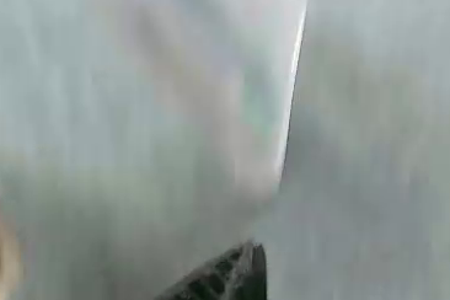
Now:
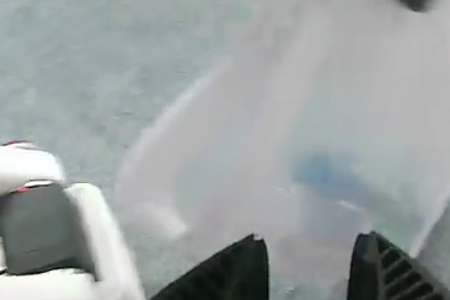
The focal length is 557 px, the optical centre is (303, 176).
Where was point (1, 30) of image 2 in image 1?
out of view
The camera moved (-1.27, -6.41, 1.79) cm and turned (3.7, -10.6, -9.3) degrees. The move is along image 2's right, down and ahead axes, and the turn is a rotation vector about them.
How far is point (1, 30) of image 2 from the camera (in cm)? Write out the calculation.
Same point in image 1: out of view, so can't triangulate
Depth ≈ 37.2 cm
